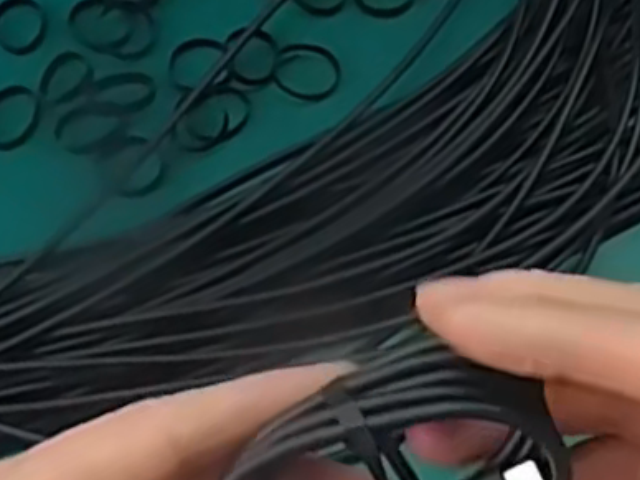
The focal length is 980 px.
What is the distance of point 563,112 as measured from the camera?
0.360 meters

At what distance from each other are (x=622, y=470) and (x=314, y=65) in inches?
9.04

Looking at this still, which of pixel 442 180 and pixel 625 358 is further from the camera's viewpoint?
pixel 442 180

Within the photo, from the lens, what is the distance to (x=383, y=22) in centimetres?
40.6

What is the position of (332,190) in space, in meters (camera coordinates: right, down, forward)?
(0.005, -0.018, 0.357)

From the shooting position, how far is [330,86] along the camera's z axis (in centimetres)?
39.2

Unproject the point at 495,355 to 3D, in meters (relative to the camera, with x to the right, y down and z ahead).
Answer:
(0.033, 0.022, 0.182)

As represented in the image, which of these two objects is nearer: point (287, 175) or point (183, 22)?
point (287, 175)

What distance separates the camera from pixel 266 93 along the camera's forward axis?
391mm

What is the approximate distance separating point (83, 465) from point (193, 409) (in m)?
0.025

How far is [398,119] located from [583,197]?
0.075 m

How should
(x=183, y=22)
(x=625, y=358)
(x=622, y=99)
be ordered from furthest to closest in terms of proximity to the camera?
(x=183, y=22) > (x=622, y=99) > (x=625, y=358)

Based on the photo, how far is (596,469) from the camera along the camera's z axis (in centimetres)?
21.7

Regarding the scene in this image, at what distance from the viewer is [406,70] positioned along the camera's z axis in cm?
38.2

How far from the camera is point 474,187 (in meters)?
0.352

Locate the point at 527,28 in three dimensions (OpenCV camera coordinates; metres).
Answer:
(0.081, -0.083, 0.382)

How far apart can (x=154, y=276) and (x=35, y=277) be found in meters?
0.039

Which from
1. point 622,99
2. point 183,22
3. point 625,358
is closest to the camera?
point 625,358

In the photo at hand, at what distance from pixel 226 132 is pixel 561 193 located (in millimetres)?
129

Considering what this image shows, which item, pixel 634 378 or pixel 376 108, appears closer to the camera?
pixel 634 378

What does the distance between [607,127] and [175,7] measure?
0.610 ft

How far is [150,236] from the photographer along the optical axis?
34.6cm

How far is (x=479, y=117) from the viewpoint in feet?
1.200
